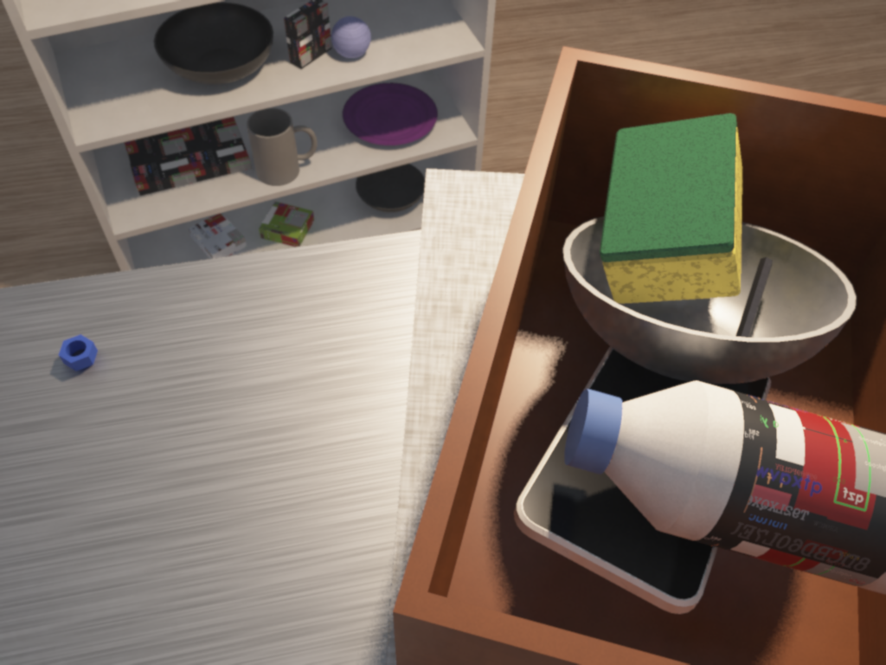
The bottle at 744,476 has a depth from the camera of 291 millimeters.
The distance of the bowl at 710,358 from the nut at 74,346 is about 329 millimeters.
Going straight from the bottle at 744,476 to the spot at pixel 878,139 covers 223 millimeters.
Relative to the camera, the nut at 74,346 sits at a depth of 456 millimeters.
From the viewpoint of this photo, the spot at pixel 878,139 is 417 millimeters away.
